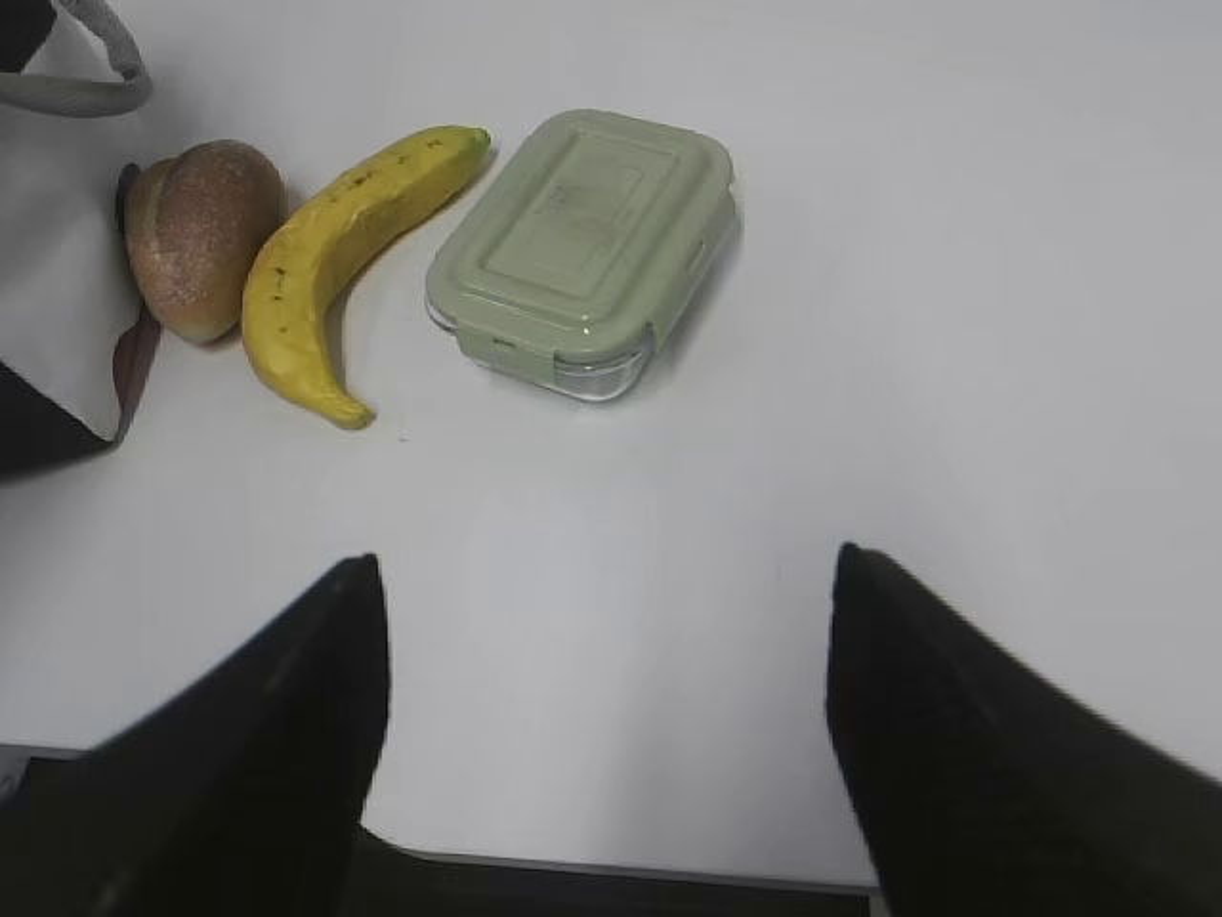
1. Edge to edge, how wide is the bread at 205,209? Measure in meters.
approx. 0.063 m
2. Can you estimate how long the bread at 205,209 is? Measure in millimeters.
approx. 96 mm
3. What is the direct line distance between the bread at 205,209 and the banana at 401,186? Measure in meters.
approx. 0.093 m
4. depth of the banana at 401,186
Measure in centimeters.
approx. 47.5 cm
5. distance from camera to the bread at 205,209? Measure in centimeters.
approx. 43.6 cm
